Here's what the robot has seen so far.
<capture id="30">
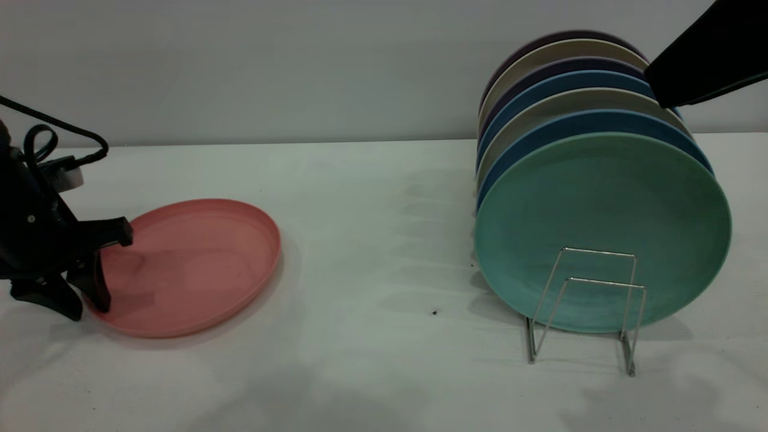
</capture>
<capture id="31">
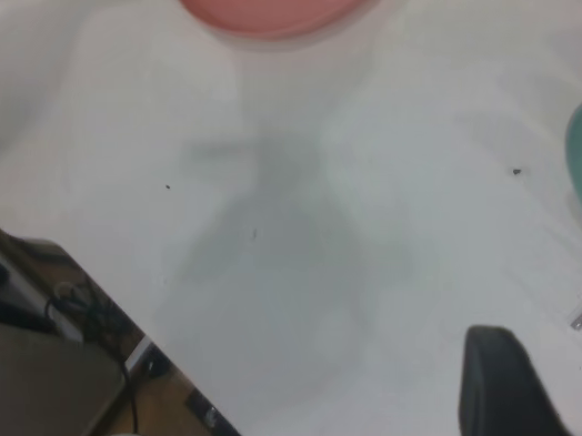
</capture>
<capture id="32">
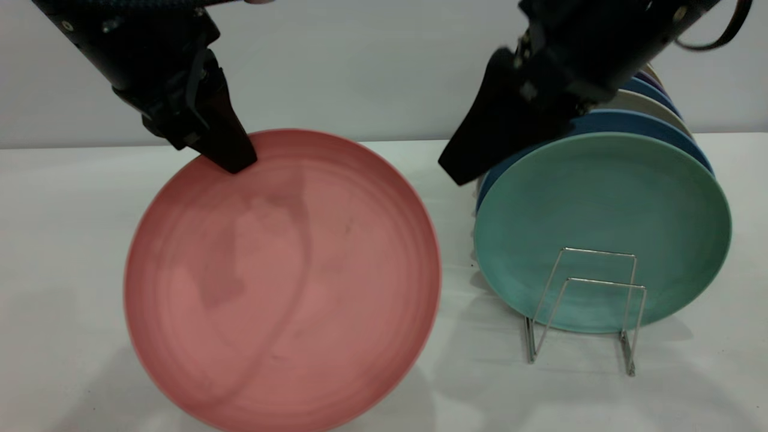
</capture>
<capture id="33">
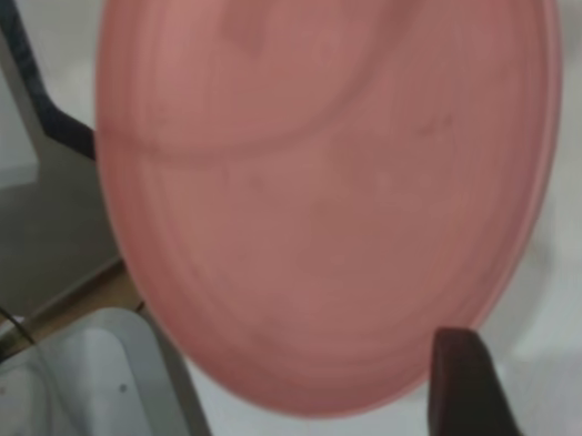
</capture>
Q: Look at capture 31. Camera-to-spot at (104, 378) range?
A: 143.8 cm.
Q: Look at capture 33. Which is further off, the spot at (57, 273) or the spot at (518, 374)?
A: The spot at (57, 273).
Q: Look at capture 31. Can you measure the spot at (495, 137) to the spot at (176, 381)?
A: 122.9 cm.
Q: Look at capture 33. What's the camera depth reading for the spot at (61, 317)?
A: 132.2 cm.
